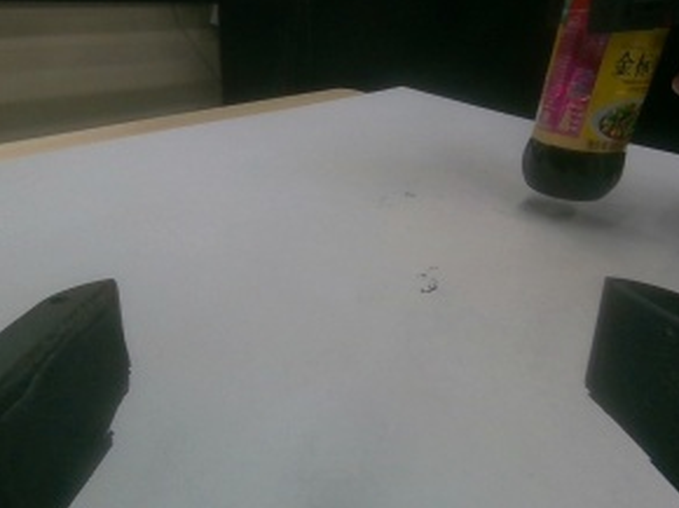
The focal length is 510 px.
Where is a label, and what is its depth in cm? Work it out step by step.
Position in the image: (600, 69)
Edges: (552, 60), (645, 91)
Apparent size = √((645 - 552)² + (91 - 60)²) = 98 px
Real size ≈ 5.8 cm
Distance from the camera = focal length · real size / apparent size = 510 · 5.8 / 98 = 30.2 cm
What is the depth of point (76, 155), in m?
0.40
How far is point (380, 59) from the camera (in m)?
1.16
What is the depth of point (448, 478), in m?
0.17
